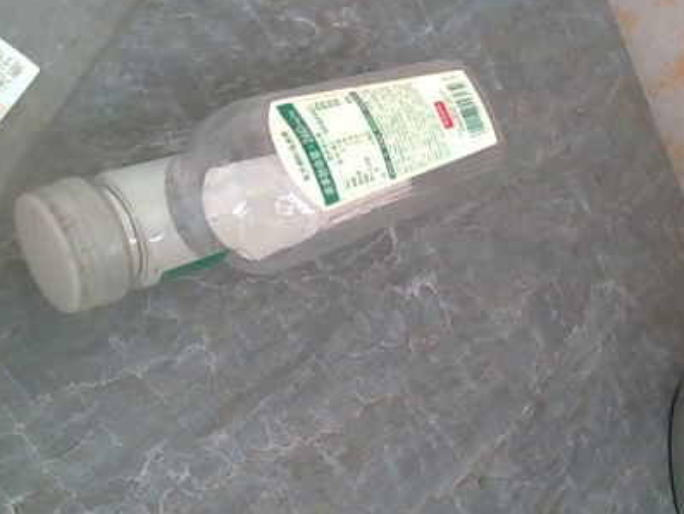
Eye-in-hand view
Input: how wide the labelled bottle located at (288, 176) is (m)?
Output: 0.062 metres
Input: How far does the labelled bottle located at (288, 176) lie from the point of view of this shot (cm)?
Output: 23.3 centimetres
